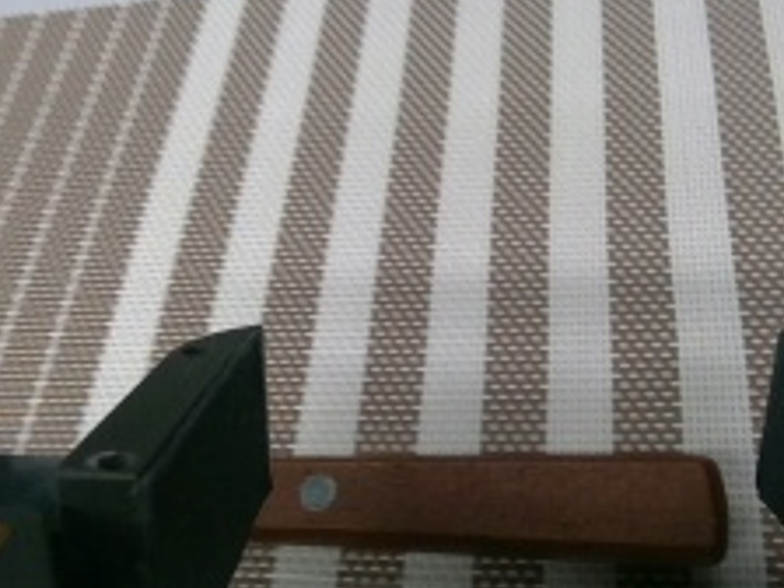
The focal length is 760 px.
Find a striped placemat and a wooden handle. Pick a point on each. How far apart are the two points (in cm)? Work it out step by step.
Striped placemat: pixel (488, 162), depth ~ 16.2 cm
Wooden handle: pixel (505, 505), depth ~ 11.6 cm
Difference in the image plane ~ 6.2 cm
Depth difference = 16.2 - 11.6 = 4.6 cm
Total distance = sqrt(difference in the image plane**2 + depth difference**2) = sqrt(6.2**2 + 4.6**2) = 7.7 cm
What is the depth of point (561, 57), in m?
0.171
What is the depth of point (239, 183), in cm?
17.1
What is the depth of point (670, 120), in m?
0.158
